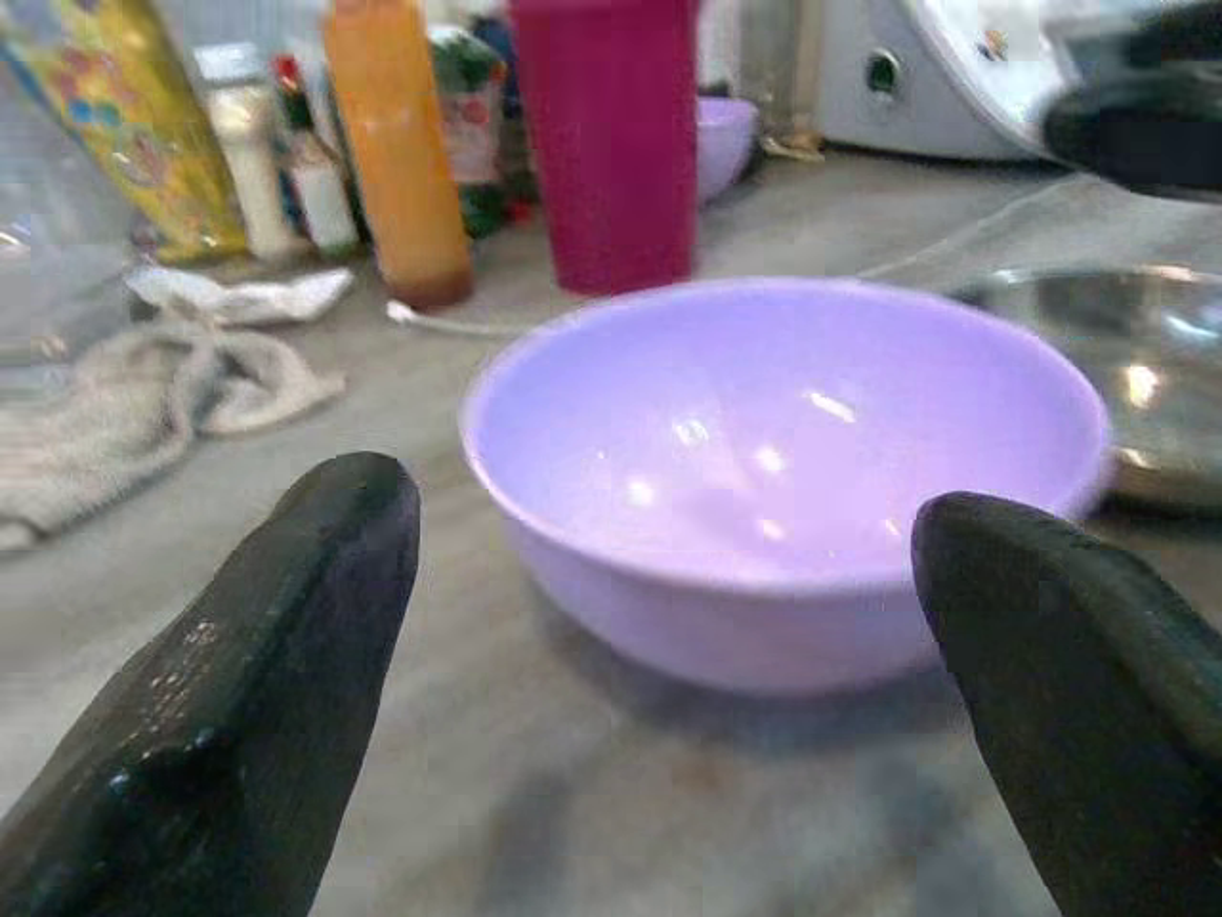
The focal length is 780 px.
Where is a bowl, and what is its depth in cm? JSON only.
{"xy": [783, 461], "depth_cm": 24.4}
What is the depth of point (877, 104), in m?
0.62
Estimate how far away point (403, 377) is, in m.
0.36
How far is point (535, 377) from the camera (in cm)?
21.3
